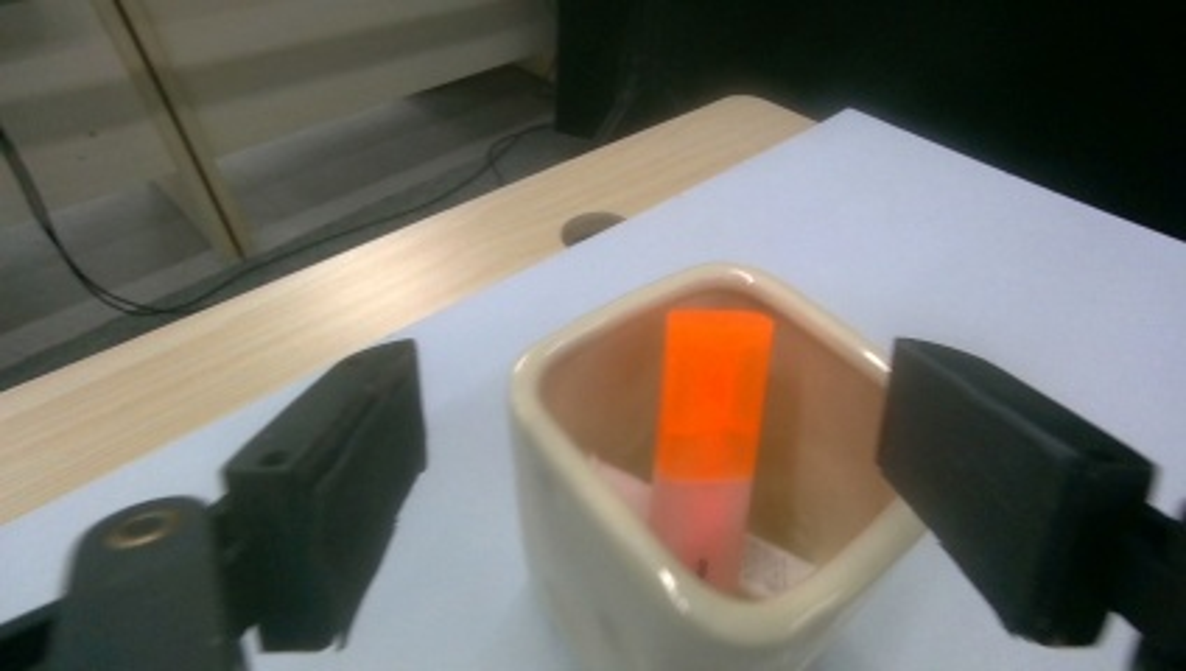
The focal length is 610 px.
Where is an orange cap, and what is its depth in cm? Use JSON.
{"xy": [717, 339], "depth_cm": 13.6}
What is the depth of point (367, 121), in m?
1.863
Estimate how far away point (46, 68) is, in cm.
99.8
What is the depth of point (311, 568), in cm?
6.3
